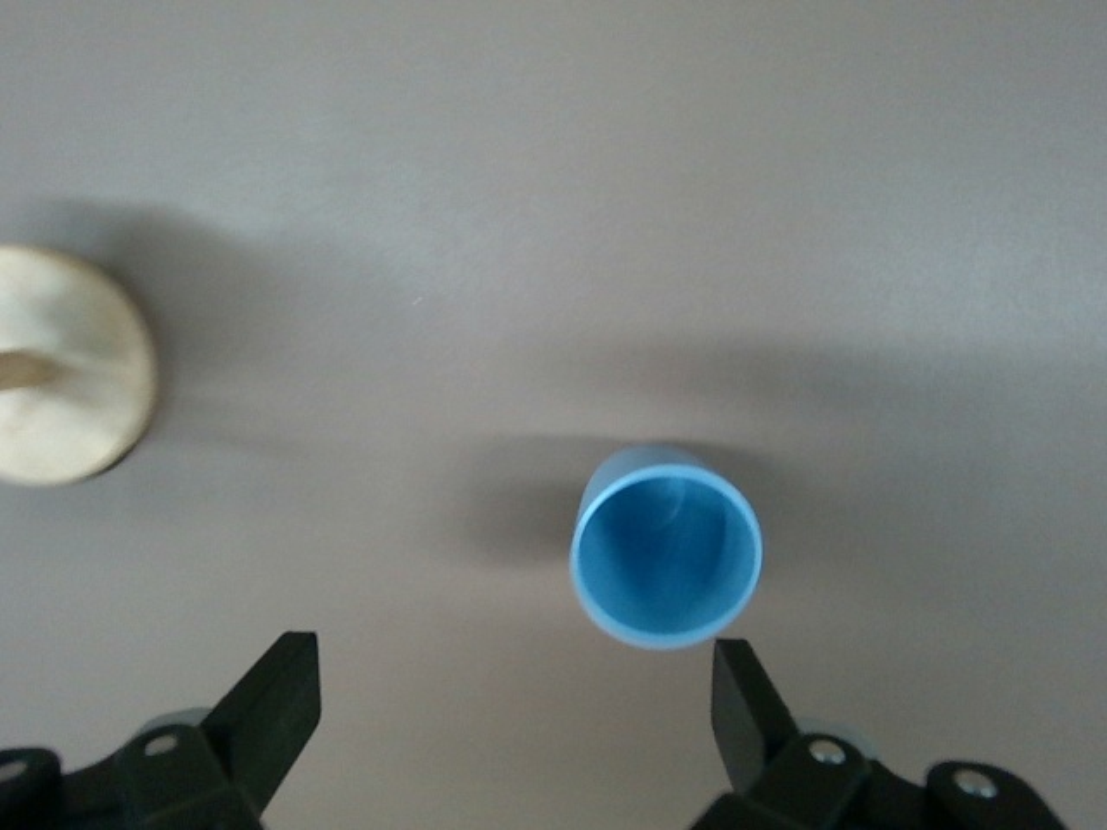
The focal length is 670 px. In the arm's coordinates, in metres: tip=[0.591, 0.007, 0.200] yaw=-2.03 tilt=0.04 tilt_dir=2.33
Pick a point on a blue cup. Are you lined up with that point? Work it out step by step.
Blue cup: pixel (666, 540)
Going straight down, the gripper lands at: (546, 484)
Error right in the image ≈ 0.067 m
Error up in the image ≈ -0.032 m
Image right, in the arm's axes = (cos(yaw), sin(yaw)) = (cos(-2.03), sin(-2.03)) = (-0.443, -0.896)
Image up, in the arm's axes = (-sin(yaw), cos(yaw)) = (0.896, -0.443)
Move = error right × image right + error up × image up = 0.067 × (-0.443, -0.896) + (-0.032) × (0.896, -0.443) = (-0.058, -0.046) m
Goal = tip + move = (0.591, 0.007) + (-0.058, -0.046) = (0.533, -0.039) m
Distance to move = √((-0.058)² + (-0.046)²) = 0.074 m
Lined up (within 0.02 m)? 0.074 ≥ 0.02, so no
